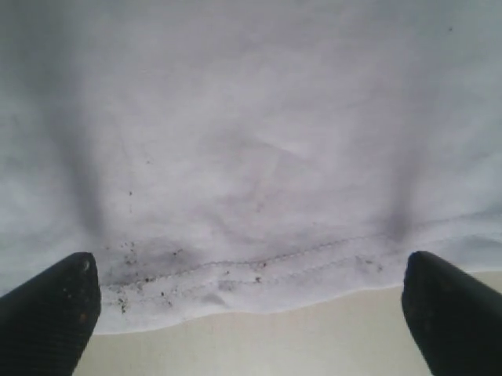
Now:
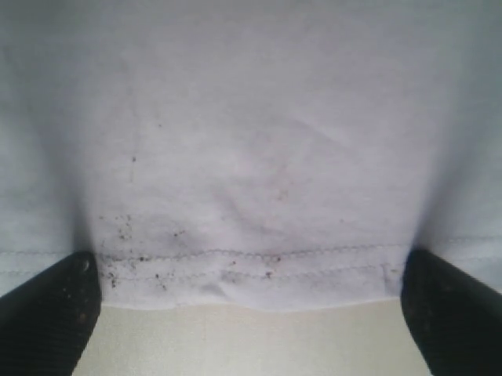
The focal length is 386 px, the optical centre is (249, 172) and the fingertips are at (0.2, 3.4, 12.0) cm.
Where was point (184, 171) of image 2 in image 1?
[174, 198]
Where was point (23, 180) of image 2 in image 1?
[38, 223]
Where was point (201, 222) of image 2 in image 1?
[194, 240]
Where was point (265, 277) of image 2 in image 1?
[255, 282]
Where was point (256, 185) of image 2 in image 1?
[237, 201]
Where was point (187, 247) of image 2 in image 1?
[185, 263]
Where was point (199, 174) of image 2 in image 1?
[187, 198]
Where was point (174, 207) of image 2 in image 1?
[170, 230]
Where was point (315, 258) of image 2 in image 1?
[297, 259]
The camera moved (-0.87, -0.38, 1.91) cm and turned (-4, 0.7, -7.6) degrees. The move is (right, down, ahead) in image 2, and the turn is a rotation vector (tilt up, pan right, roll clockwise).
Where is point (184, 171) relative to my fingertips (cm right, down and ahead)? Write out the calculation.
Same point in image 1: (174, 198)
Lens distortion: small
With the camera's turn undone = (174, 198) rotated by (4, -0.7, 7.6) degrees = (168, 161)
Shift in x = 168 - 184 = -16 px
Pixels from centre = 168 - 249 = -81 px
Depth = (focal length * move right - pixels from centre * move ahead) / shift = (386 * (-0.87) - (-81) * 1.91) / (-16) = (-335.82 - (-154.71)) / (-16) = -181.11 / (-16) = 11.3 cm
Right of the camera = (x - centre x) * depth / focal length = (184 - 249) * 11.3 / 386 = -1.9 cm
Down from the camera = (y - centre y) * depth / focal length = (171 - 172) * 11.3 / 386 = 0.0 cm
From the fingertips = (right, down, depth) - fingertips = (-1.9, 0.0, 11.3) - (0.2, 3.4, 12.0) = (-2.1, -3.4, -0.7) cm
Between the fingers? no
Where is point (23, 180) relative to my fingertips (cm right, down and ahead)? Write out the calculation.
Same point in image 1: (38, 223)
Lens distortion: small, but the parallax is too slight for a reliable depth
Estimated depth: about 11.6 cm
Right of the camera = (x - centre x) * depth / focal length = (23 - 249) * 11.6 / 386 = -6.8 cm
Down from the camera = (y - centre y) * depth / focal length = (180 - 172) * 11.6 / 386 = 0.2 cm
From the fingertips = (right, down, depth) - fingertips = (-6.8, 0.2, 11.6) - (0.2, 3.4, 12.0) = (-7.0, -3.2, -0.4) cm
Between the fingers? no
